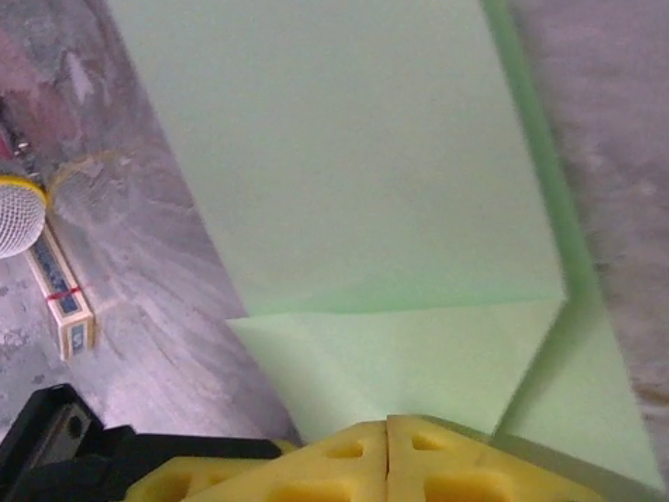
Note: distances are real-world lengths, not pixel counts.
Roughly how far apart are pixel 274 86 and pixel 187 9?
35mm

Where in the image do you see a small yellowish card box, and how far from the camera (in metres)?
[59, 287], 0.339 metres

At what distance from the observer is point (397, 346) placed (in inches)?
3.87

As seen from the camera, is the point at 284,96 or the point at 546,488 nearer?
the point at 546,488

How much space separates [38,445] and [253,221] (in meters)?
0.09

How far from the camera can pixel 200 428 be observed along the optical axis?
237 millimetres

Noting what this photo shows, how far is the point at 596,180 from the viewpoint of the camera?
0.199 feet

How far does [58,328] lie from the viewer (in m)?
0.33

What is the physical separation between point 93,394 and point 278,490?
44.5 centimetres

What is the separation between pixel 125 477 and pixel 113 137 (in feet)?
0.38

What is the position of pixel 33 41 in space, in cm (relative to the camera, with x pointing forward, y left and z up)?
(23.7, 12.5, 8.8)

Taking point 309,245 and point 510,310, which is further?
point 309,245

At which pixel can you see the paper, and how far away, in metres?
(338,153), 0.097 metres

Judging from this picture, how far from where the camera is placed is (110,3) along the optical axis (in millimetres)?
156

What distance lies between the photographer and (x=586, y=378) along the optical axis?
7.1cm

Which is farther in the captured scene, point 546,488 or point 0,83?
point 0,83

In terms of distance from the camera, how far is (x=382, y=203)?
92 millimetres

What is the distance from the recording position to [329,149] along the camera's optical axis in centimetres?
9.9

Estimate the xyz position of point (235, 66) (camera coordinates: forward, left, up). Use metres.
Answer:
(0.115, 0.020, 0.038)
